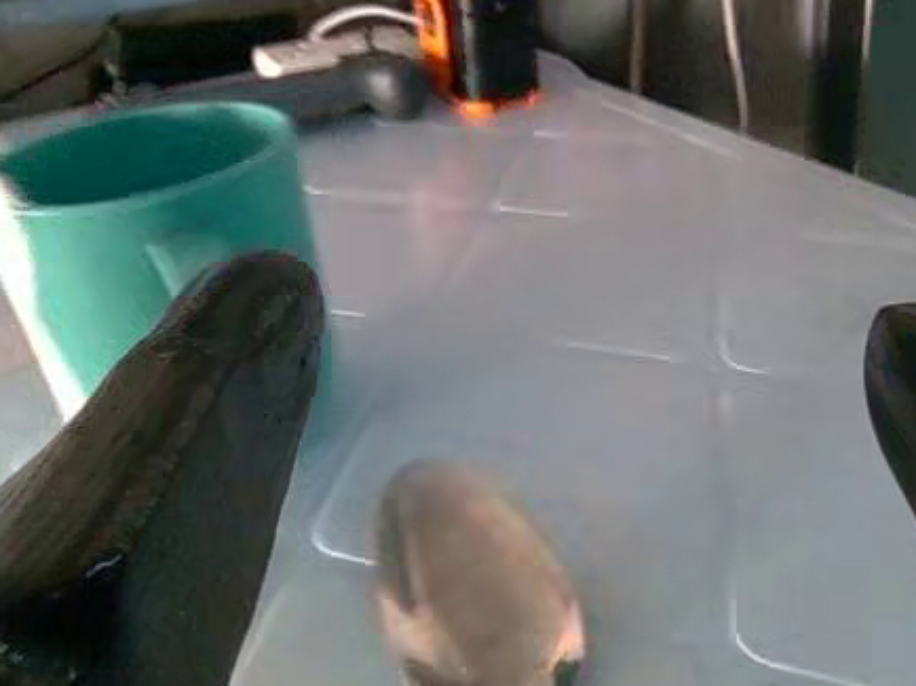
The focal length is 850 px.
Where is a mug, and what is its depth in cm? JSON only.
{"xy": [131, 222], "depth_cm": 19.6}
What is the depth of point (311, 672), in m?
0.187
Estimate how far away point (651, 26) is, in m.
0.871
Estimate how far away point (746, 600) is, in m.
0.198
